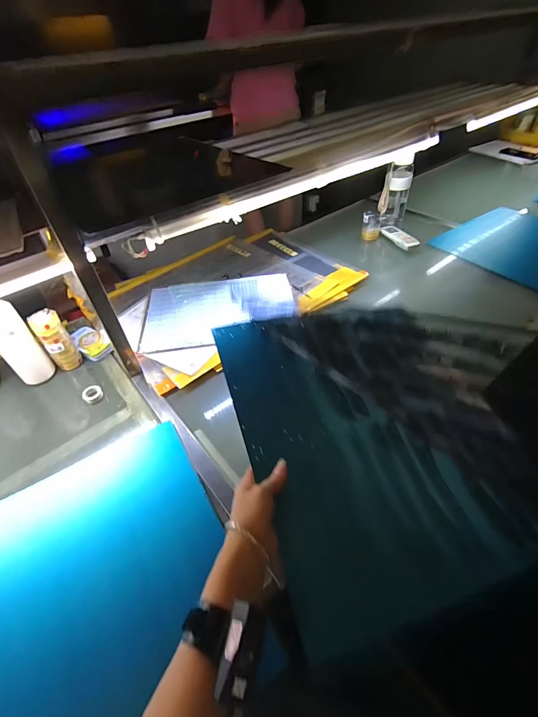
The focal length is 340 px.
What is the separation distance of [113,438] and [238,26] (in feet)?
5.710

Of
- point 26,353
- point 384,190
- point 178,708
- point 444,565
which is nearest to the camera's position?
point 178,708

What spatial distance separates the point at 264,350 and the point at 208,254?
0.594m

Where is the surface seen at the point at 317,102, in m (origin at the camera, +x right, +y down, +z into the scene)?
(0.262, -1.399, 1.881)

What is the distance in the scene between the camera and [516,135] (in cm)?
147.4

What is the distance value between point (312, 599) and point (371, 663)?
98mm

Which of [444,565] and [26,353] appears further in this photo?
[26,353]

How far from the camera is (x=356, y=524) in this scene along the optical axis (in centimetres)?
47.5

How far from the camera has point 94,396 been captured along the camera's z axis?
68.5 centimetres

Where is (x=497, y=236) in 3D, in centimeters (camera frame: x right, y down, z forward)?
(84.0, -44.8, 126.9)

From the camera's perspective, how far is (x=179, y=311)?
0.866 metres

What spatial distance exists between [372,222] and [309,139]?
1.068 ft

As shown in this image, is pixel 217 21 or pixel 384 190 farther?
pixel 217 21

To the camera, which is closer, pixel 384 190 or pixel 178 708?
pixel 178 708

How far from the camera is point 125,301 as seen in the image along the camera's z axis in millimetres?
911

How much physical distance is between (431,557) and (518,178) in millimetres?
1729

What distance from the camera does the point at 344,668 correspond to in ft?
1.435

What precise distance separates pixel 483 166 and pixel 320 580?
1.884 m

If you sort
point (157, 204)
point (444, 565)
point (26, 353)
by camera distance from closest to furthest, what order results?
point (444, 565), point (26, 353), point (157, 204)

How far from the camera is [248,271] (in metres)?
1.001

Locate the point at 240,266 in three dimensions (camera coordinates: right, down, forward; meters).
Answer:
(-0.084, -0.270, 1.017)

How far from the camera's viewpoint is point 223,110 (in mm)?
1707

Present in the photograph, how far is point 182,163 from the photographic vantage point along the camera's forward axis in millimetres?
1909
